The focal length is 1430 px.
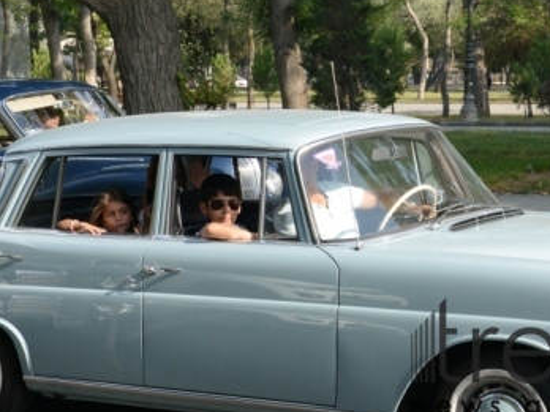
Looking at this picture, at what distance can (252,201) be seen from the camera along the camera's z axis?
6451mm

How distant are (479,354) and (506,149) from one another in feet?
59.5

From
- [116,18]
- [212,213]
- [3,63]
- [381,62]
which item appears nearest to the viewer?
[212,213]

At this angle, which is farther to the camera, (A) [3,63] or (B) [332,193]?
(A) [3,63]

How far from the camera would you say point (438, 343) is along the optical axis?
574 cm

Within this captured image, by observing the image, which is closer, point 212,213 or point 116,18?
point 212,213

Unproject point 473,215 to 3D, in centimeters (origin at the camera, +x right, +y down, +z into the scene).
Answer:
(92, 4, 659)

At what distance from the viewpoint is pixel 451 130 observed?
102 ft

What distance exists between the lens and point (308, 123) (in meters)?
6.51

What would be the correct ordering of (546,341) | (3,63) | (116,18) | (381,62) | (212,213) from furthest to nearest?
(3,63), (381,62), (116,18), (212,213), (546,341)

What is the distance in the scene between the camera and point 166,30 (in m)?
19.0

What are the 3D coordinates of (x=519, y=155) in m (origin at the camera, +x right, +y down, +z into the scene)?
(3.83, -0.79, 22.26)

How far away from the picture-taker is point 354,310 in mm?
5923

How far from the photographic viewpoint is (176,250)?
643 cm

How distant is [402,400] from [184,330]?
107cm

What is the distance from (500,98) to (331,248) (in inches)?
2515

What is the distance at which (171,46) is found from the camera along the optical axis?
19.1 meters

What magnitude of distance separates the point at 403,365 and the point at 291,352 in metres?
0.52

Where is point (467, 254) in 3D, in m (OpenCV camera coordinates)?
(0.79, 0.20, 5.82)

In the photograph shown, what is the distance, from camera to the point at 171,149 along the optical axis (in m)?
6.58

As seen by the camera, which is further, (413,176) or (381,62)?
(381,62)

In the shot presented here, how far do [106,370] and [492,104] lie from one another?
53.2 metres

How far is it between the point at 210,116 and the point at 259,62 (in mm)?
49091
